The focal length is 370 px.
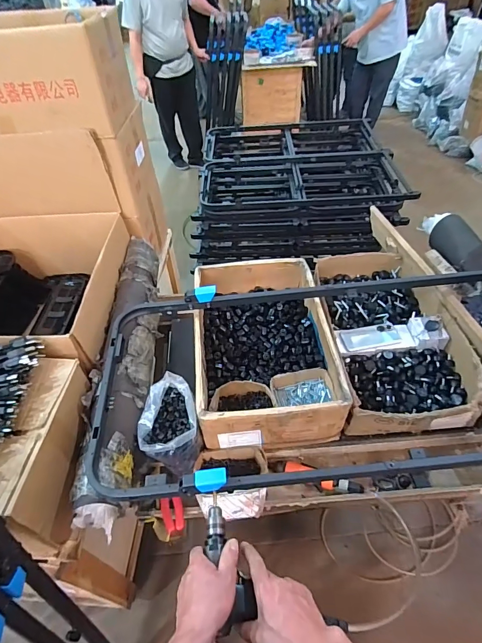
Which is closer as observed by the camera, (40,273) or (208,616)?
(208,616)

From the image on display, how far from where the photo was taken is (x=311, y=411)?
2.703 feet

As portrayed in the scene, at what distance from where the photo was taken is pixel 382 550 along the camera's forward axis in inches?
52.33

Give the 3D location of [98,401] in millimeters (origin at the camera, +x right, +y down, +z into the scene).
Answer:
(-310, 174, 809)

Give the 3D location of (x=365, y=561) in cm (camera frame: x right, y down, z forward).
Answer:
(44.9, 86.7, 134.8)

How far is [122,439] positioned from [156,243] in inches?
34.19

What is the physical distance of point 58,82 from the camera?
953 mm

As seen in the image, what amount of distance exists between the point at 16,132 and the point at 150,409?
884 mm

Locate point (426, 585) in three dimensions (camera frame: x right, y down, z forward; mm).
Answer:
(648, 923, 1306)

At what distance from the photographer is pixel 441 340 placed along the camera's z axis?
1.03 m

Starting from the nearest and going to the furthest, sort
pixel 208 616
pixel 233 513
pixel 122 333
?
pixel 208 616
pixel 233 513
pixel 122 333

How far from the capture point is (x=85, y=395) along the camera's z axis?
2.798 ft

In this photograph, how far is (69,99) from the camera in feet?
3.24

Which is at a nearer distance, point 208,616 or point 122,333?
point 208,616

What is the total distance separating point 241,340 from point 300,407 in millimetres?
340

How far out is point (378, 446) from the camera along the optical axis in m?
0.94

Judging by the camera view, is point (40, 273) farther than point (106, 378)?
Yes

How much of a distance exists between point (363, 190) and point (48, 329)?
1991 millimetres

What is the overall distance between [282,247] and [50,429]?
5.108 feet

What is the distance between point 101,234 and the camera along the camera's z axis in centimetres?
128.8

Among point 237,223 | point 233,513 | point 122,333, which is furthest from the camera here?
point 237,223

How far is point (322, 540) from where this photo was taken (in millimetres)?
1421

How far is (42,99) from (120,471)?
960 mm
